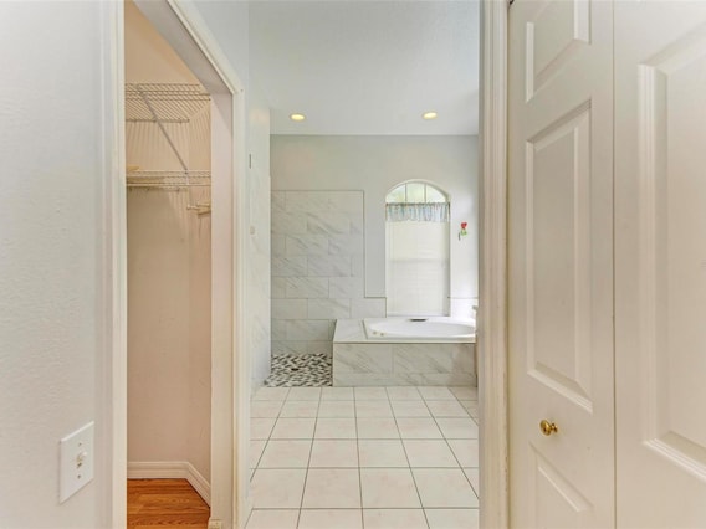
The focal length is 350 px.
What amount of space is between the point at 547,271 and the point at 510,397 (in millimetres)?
440

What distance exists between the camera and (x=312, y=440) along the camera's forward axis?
2503 mm

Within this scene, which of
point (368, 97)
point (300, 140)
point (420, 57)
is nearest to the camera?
point (420, 57)

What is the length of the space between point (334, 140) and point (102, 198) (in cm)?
416

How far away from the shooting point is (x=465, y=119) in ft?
13.5

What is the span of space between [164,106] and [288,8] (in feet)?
3.43

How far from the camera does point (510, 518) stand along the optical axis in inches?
42.5

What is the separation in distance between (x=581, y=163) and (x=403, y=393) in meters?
2.96

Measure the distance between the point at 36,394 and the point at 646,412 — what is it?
105cm

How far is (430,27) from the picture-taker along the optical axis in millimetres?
2480

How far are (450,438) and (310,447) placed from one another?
102 cm

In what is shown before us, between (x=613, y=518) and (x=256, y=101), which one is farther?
(x=256, y=101)

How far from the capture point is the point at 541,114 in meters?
0.91

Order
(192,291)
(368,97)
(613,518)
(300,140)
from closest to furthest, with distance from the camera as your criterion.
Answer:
(613,518)
(192,291)
(368,97)
(300,140)

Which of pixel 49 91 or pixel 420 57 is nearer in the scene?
pixel 49 91

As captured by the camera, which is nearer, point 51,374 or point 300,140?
point 51,374

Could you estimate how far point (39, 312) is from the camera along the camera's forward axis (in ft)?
1.90

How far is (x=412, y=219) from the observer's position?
4.81 metres

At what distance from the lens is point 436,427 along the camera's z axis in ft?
8.86

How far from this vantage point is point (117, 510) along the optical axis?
29.2 inches

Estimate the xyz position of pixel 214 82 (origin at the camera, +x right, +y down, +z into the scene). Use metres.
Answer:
(-0.60, -0.78, 1.48)

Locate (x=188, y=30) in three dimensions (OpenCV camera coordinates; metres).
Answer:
(-0.55, -0.78, 1.16)

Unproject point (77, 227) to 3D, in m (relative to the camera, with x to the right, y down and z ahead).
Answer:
(-0.52, -0.07, 0.65)
